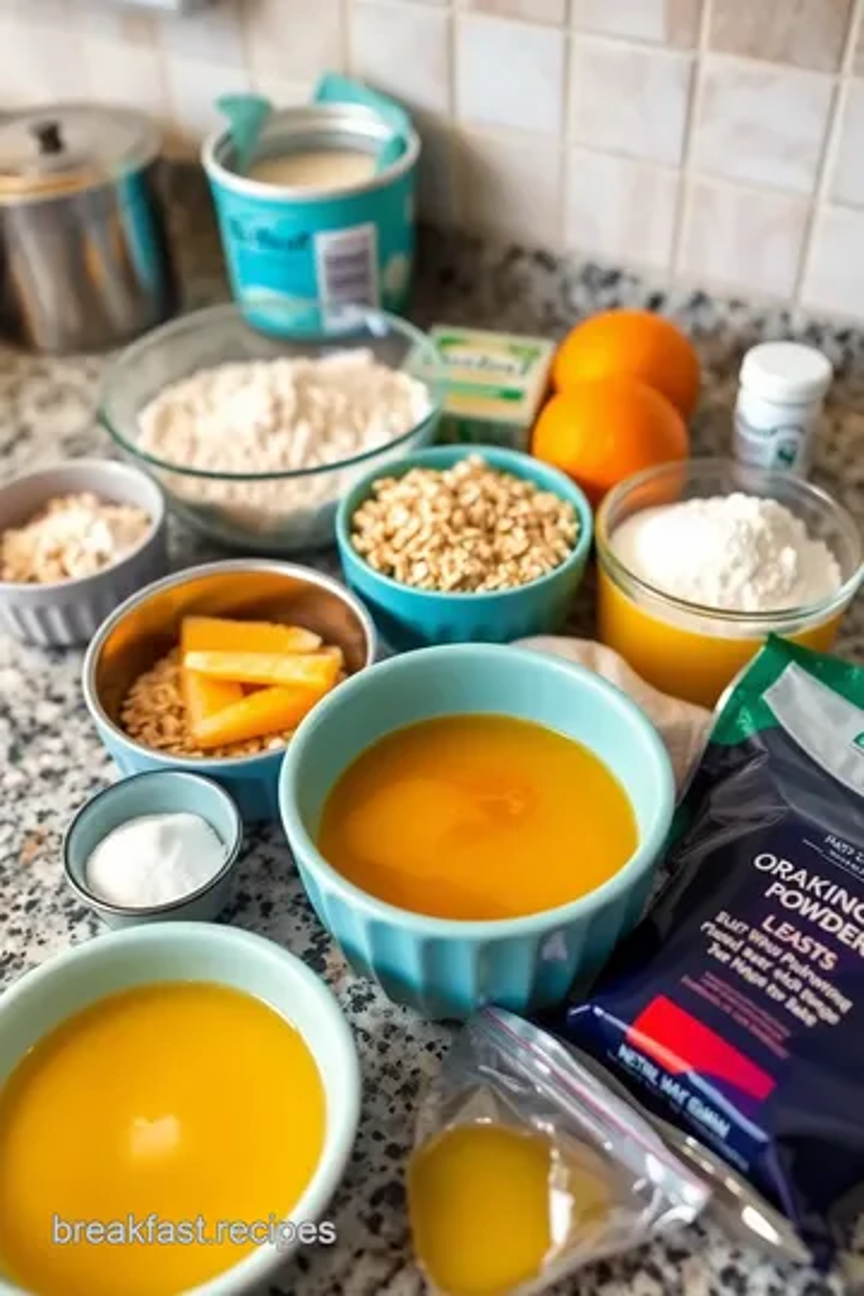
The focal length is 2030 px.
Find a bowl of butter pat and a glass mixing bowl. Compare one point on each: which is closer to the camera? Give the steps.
Bowl of butter pat: at (224, 670), depth ≈ 87.0 cm
Glass mixing bowl: at (258, 342), depth ≈ 107.7 cm
Comparison: 87.0 < 107.7
Closer to the camera: bowl of butter pat
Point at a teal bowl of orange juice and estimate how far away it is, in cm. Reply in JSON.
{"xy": [476, 822], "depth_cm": 79.6}
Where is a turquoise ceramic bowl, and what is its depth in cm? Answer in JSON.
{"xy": [476, 946], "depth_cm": 74.0}
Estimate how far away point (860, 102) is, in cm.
92.8
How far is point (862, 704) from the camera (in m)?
0.83
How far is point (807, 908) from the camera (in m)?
0.77
